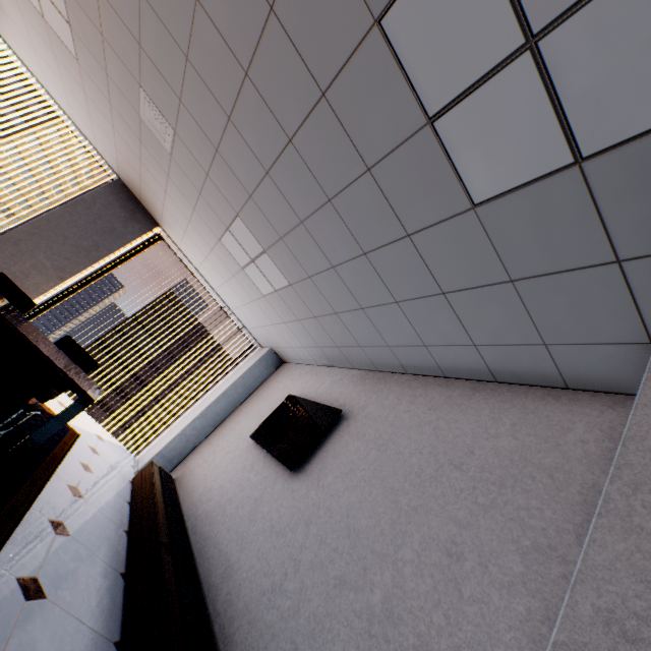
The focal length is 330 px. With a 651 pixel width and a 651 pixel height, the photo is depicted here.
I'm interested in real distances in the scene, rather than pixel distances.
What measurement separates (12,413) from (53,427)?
97 centimetres

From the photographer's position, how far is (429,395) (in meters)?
3.00

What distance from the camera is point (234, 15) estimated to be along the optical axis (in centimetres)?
201

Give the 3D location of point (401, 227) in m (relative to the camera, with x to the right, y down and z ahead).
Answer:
(0.52, -0.67, 2.23)

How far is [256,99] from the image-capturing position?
2344mm

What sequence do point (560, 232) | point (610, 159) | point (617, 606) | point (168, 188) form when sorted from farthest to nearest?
point (168, 188) > point (560, 232) > point (610, 159) > point (617, 606)

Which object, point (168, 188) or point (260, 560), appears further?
point (168, 188)

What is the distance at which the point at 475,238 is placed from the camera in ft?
6.26

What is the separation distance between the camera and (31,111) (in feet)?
169

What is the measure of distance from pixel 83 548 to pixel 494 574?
118 inches

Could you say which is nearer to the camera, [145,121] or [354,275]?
[354,275]

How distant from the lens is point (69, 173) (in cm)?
6756

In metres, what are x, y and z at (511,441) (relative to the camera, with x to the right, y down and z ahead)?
(1.21, 0.76, 2.12)

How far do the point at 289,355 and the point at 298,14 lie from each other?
477cm

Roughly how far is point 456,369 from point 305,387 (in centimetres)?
253

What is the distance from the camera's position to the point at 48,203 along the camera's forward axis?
7212cm

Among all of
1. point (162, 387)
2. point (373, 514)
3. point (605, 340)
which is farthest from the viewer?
point (162, 387)

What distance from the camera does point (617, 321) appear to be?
1.68 m

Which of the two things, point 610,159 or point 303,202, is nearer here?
point 610,159

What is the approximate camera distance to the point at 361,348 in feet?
12.5

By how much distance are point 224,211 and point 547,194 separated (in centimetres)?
333

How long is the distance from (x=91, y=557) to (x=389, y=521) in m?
2.39

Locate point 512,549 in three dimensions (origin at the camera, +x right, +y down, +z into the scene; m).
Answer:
(0.94, 1.13, 1.64)
